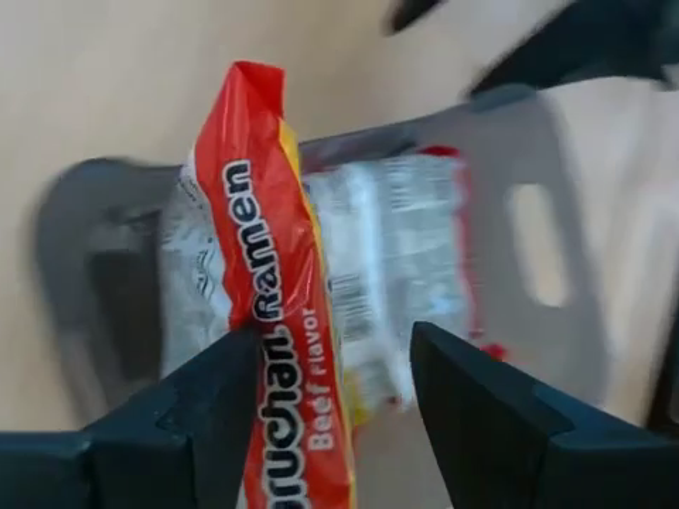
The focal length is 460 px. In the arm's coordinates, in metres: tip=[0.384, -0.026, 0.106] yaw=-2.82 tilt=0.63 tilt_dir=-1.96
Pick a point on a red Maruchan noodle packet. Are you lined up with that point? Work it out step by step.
Red Maruchan noodle packet: pixel (241, 221)
Going straight down, the gripper lands at: (333, 339)
Gap right in the picture ≈ -0.024 m
Gap up in the picture ≈ 0.027 m
Picture right, in the arm's axes = (cos(yaw), sin(yaw)) = (cos(-2.82), sin(-2.82)) = (-0.949, -0.316)
Picture up, in the arm's axes = (-sin(yaw), cos(yaw)) = (0.316, -0.949)
Move = gap right · picture right + gap up · picture up = -0.024 · (-0.949, -0.316) + 0.027 · (0.316, -0.949) = (0.031, -0.018) m
Goal = tip + move = (0.384, -0.026) + (0.031, -0.018) = (0.415, -0.044) m
Distance to move = √(0.031² + (-0.018)²) = 0.036 m
Lined up (within 0.02 m)? 0.036 ≥ 0.02, so no
